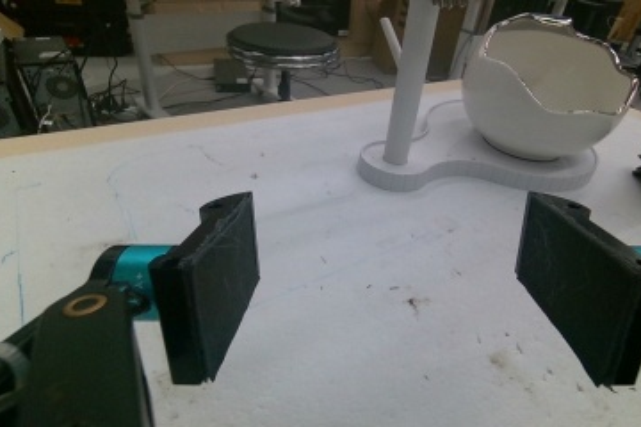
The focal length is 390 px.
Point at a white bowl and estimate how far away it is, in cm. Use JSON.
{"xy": [549, 88], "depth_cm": 37.1}
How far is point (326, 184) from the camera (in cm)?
30.0
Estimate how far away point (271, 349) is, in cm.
18.2
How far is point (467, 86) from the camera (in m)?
0.335
